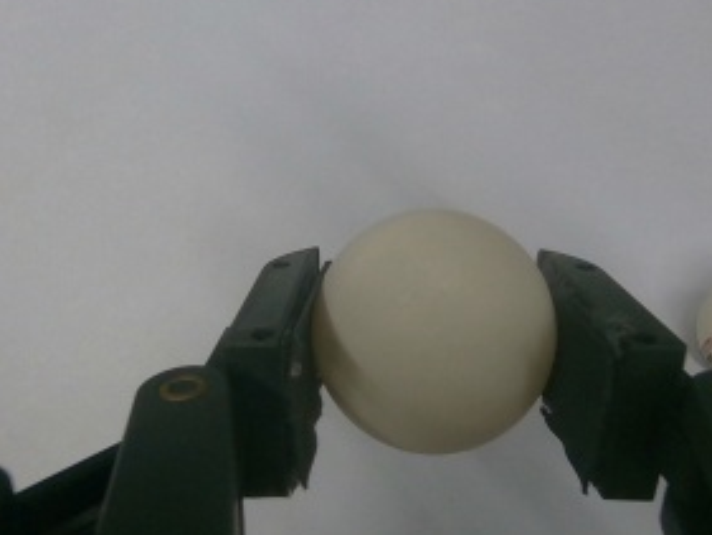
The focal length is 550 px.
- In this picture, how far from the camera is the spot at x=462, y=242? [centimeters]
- Looks like 8.5cm.
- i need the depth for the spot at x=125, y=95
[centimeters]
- Around 22.9cm.
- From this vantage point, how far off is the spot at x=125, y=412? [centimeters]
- About 18.4cm.
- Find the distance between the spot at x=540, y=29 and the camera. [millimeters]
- Approximately 241mm.
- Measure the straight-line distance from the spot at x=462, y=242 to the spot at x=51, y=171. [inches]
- About 7.5in, straight-line.
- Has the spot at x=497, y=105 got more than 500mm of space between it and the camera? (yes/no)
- No
